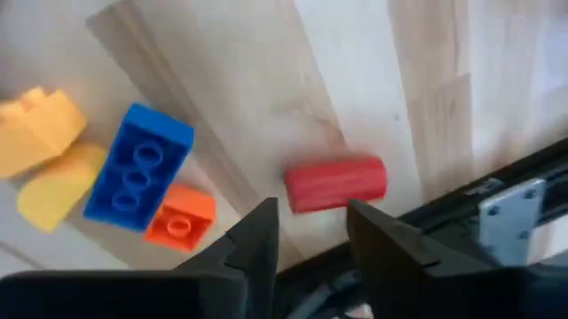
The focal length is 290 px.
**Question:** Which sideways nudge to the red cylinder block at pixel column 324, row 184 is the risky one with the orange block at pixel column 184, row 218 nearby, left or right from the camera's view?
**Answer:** left

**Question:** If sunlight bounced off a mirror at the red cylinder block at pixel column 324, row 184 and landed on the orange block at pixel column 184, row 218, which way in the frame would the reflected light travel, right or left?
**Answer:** left

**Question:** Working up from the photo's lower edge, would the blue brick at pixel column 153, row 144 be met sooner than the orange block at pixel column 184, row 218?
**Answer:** no

